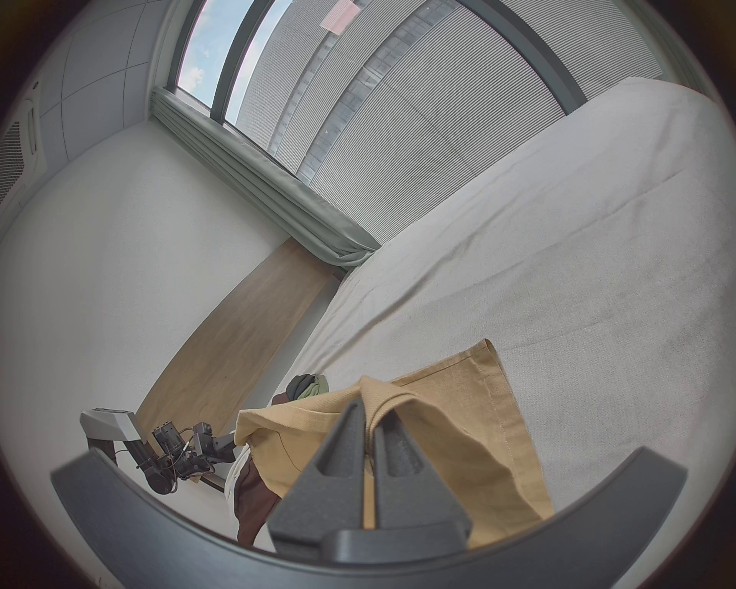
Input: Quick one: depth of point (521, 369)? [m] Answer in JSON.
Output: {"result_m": 0.170}
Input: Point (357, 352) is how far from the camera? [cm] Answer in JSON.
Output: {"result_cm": 49.7}
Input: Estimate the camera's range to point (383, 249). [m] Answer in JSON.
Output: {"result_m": 1.087}
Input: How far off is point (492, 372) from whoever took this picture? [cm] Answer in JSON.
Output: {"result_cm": 19.1}
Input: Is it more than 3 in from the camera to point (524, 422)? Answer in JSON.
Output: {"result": true}
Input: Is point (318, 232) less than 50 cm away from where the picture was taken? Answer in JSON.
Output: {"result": false}
